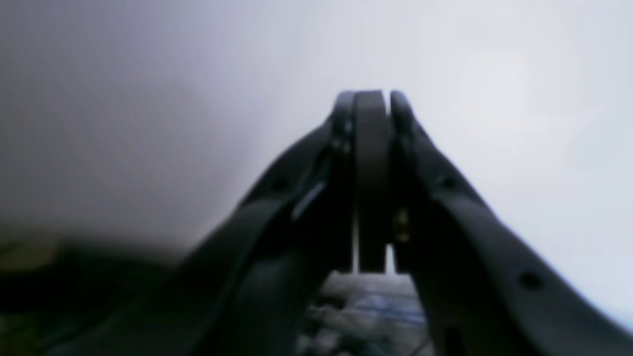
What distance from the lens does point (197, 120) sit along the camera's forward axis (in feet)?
0.71

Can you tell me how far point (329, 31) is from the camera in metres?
0.21

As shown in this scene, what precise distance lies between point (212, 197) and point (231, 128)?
0.04m

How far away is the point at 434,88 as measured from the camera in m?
0.20

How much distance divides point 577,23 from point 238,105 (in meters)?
0.17

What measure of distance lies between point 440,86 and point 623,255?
11.2cm

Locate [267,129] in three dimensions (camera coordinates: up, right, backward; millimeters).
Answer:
(24, -23, -210)

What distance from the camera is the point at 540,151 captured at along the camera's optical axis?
185 mm

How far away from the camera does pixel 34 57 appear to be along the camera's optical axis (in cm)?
23.7

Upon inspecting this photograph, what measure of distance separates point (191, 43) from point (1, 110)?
4.13 inches

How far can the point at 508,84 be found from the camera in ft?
0.63

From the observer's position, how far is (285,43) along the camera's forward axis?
0.700 feet

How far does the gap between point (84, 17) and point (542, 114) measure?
239mm

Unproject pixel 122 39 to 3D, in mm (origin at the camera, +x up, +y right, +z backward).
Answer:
(73, -100, -230)

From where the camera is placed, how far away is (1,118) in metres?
0.24

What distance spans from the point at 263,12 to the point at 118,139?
3.77 inches

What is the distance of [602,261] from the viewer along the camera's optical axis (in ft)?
0.58

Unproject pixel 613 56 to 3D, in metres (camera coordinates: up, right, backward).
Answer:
(0.058, 0.143, -0.185)
